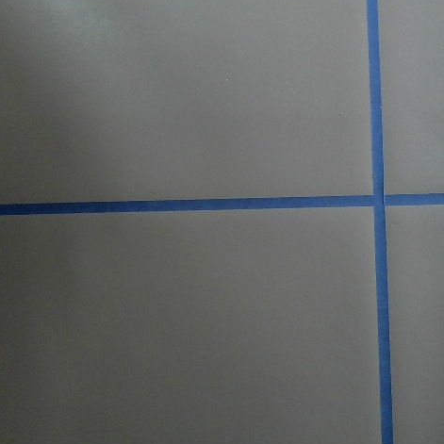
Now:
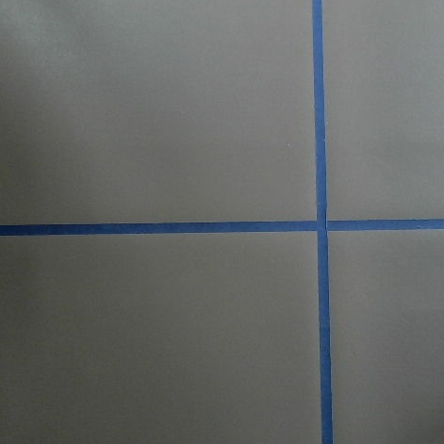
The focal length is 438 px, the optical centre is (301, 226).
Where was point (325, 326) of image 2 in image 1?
[384, 308]
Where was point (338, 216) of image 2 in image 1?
[397, 190]
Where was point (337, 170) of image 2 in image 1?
[395, 139]
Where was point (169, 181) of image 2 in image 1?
[214, 155]
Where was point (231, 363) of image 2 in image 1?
[284, 346]
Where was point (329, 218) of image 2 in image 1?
[387, 192]
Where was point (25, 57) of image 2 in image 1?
[60, 24]
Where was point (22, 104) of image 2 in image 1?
[58, 75]
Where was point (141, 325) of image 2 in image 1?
[190, 307]
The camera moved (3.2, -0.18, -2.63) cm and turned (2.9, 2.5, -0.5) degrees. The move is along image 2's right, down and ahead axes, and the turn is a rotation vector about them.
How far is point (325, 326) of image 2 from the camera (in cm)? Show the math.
In image 1: (384, 308)
Lens distortion: small
Without the rotation = (384, 308) rotated by (-2.9, -2.5, 0.5) degrees = (364, 331)
Disparity in x = 364 - 325 = 39 px
Pixels from centre = 364 - 301 = 63 px
Depth = (focal length * move right - pixels from centre * move ahead) / disparity = (438 * 3.2 - 63 * (-2.63)) / 39 = (1401.6 - (-165.69)) / 39 = 1567.29 / 39 = 40.2 cm
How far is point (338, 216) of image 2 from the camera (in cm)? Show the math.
In image 1: (397, 190)
Lens distortion: small
Without the rotation = (397, 190) rotated by (-2.9, -2.5, 0.5) degrees = (377, 213)
Disparity in x = 377 - 338 = 39 px
Pixels from centre = 377 - 301 = 76 px
Depth = (focal length * move right - pixels from centre * move ahead) / disparity = (438 * 3.2 - 76 * (-2.63)) / 39 = (1401.6 - (-199.88)) / 39 = 1601.48 / 39 = 41.1 cm
